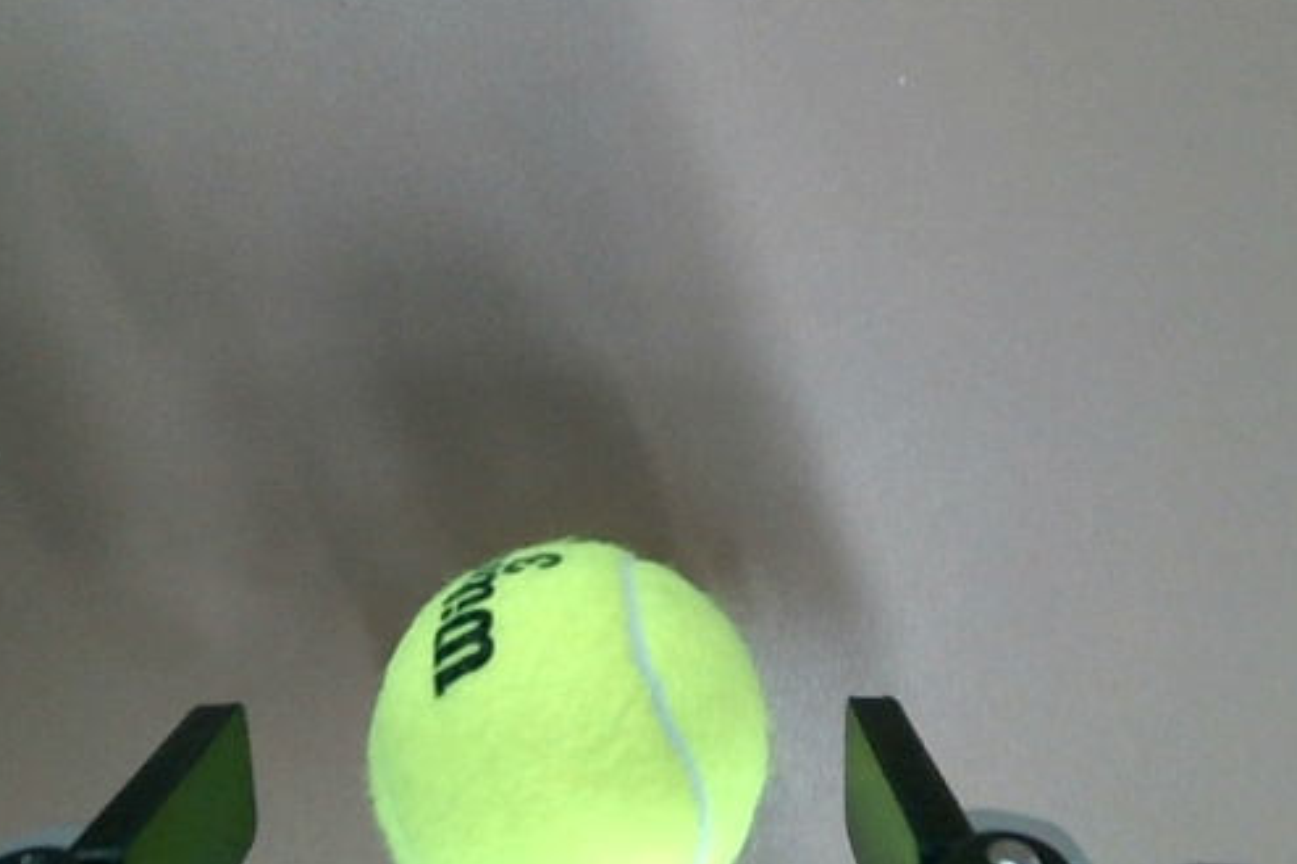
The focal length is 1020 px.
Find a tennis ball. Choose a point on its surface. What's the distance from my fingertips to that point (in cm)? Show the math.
Where the fingertips would meet: at (548, 776), depth ≈ 16.4 cm
Tennis ball: at (571, 710), depth ≈ 14.8 cm
Ahead = object depth - fingertip depth = 14.8 - 16.4 = -1.6 cm
Right of the fingertips ≈ 0.4 cm
Down from the fingertips ≈ -1.5 cm
Distance = √(ahead² + right² + down²) = √((-1.6)² + 0.4² + (-1.5)²) = 2.2 cm
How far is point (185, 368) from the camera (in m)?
0.207
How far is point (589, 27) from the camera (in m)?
0.211
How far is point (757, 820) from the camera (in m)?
0.205
